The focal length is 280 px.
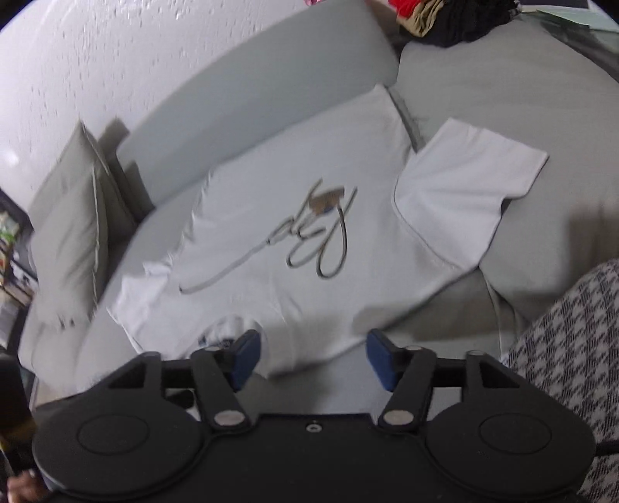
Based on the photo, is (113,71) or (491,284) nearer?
(491,284)

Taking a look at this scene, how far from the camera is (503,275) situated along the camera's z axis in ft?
0.576

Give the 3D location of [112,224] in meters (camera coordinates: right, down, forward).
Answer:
(-0.655, -0.133, 0.760)

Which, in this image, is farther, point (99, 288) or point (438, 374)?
point (99, 288)

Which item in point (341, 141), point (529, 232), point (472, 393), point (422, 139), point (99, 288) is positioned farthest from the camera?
point (99, 288)

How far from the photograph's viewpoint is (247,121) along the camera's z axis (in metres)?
0.594

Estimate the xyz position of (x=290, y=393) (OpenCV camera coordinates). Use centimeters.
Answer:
(-1.8, 9.7, 20.2)

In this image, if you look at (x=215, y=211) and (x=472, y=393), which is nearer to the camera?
(x=472, y=393)

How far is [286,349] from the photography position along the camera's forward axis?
0.221 metres

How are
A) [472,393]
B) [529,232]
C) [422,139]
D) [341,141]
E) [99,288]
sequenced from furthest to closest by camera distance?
[99,288], [341,141], [422,139], [529,232], [472,393]

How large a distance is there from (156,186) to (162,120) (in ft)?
0.684

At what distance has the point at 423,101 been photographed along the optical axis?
0.351 metres

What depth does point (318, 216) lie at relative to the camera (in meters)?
0.329

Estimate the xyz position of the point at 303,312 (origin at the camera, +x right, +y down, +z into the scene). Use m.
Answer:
(-0.009, 0.040, 0.242)

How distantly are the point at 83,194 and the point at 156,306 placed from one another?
0.575m

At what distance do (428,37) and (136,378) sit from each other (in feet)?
1.865

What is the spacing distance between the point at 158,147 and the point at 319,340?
761 millimetres

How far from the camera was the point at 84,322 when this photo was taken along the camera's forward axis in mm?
605

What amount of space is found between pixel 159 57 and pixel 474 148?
0.847 metres

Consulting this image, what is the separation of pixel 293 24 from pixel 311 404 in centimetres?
66.4

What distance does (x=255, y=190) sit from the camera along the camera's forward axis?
0.461 m

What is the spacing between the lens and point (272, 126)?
0.589 m

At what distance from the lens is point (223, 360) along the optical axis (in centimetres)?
9.1
